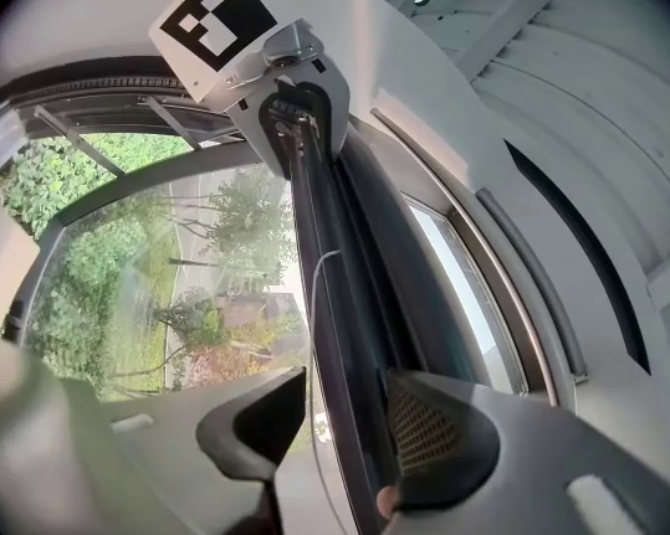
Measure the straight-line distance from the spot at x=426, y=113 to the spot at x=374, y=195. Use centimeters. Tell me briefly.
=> Straight line: 43.5 centimeters.
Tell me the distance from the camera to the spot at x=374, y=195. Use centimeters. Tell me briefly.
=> About 14.4 centimeters from the camera.
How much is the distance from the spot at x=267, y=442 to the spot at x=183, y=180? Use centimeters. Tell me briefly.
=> About 49.4 centimeters.
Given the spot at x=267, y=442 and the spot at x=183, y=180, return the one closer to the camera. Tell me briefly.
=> The spot at x=267, y=442 sits closer.
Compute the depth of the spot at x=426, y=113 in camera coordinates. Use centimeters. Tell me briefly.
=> The camera is 36.6 centimeters from the spot at x=426, y=113.
